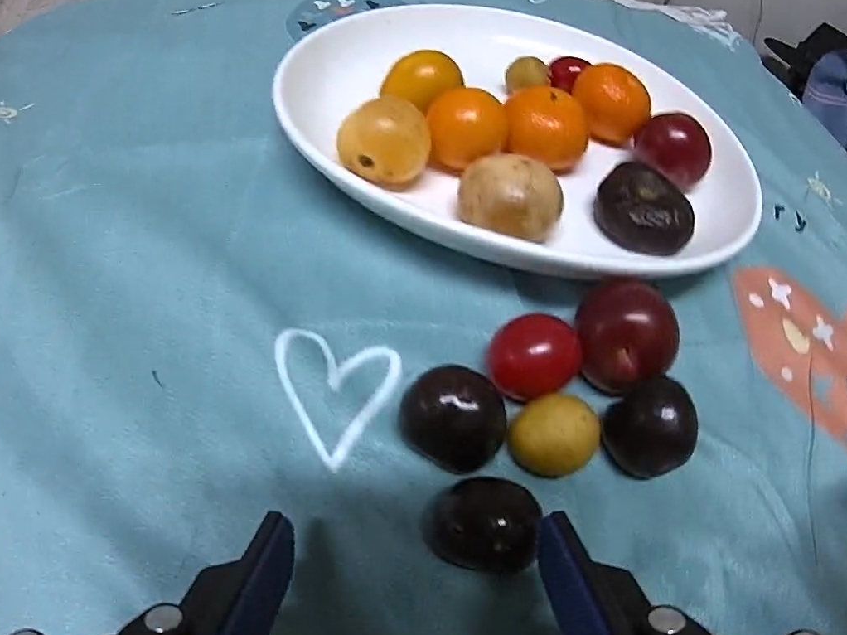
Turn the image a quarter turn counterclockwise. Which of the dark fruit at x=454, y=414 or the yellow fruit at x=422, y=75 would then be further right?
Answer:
the dark fruit
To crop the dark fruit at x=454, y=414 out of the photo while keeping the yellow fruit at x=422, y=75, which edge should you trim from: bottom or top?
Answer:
bottom
